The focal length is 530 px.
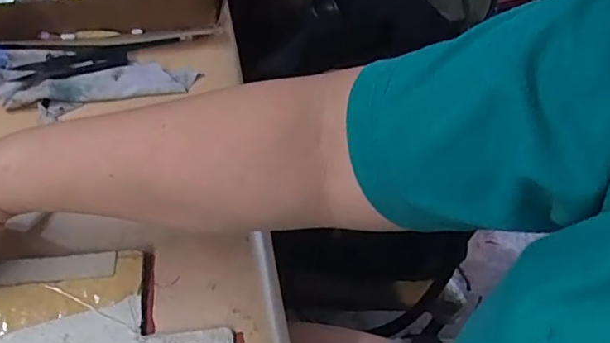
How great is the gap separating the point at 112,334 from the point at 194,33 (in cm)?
28.7

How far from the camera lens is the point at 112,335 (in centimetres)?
31.7

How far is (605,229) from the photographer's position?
6.94 inches

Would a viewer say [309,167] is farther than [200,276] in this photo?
No

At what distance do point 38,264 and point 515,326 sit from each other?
285mm

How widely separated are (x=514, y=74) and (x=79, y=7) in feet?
1.24

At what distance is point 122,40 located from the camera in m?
0.48

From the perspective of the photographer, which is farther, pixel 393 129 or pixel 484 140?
pixel 393 129

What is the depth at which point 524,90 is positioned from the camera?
0.680ft

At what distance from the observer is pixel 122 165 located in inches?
10.78

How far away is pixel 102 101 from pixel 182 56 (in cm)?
8.6

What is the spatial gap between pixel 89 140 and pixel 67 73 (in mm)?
197

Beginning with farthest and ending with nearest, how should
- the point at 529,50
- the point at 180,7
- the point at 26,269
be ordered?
1. the point at 180,7
2. the point at 26,269
3. the point at 529,50

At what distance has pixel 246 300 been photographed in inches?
13.62

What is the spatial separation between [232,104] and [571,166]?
157 mm

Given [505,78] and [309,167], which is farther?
[309,167]

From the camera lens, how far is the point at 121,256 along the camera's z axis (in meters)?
0.34

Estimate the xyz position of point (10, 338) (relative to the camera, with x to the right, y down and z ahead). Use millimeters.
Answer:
(-179, 102, 306)

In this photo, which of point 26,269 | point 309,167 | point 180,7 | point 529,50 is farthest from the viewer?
point 180,7

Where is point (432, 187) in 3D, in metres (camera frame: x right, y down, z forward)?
(0.056, 0.007, 0.240)

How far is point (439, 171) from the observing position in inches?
9.23

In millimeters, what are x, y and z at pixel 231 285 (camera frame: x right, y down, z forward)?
(-49, 76, 351)

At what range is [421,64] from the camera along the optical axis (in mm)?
249
